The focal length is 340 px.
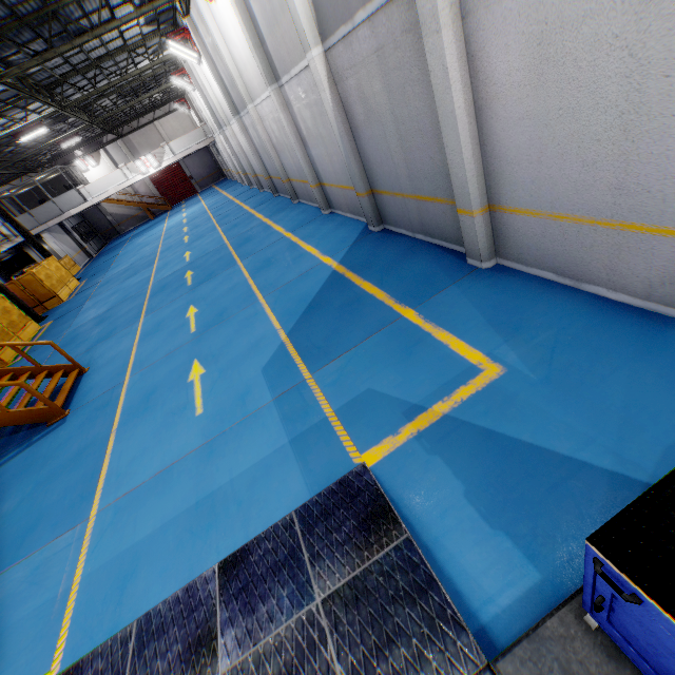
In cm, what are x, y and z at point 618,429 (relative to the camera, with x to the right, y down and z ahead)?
(266, 87, 319)

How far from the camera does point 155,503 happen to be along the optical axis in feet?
15.9

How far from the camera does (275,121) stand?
487 inches

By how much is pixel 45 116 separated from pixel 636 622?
26979mm

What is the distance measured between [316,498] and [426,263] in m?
4.99

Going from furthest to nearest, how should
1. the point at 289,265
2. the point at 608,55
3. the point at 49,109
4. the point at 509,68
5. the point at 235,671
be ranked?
1. the point at 49,109
2. the point at 289,265
3. the point at 509,68
4. the point at 608,55
5. the point at 235,671

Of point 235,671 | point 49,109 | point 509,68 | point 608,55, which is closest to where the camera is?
point 235,671

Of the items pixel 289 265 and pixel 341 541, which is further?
pixel 289 265

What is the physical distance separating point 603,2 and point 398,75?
3.27 metres

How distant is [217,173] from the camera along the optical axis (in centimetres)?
4172

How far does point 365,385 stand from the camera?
4.97 m

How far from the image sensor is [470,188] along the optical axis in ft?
17.0

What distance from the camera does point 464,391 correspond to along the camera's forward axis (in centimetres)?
420

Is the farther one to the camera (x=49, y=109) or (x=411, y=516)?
(x=49, y=109)

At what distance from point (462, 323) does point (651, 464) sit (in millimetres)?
2721

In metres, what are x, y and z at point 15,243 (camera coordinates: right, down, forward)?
(-26.61, -7.80, 27.88)

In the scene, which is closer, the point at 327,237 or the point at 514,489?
the point at 514,489

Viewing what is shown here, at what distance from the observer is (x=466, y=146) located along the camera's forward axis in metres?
4.82

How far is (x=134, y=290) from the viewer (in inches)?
611

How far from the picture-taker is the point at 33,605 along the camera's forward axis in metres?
4.35

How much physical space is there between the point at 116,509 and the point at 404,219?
7.85 metres

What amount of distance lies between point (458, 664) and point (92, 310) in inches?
734

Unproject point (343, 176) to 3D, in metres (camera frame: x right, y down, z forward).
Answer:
(0.17, -4.65, 9.75)
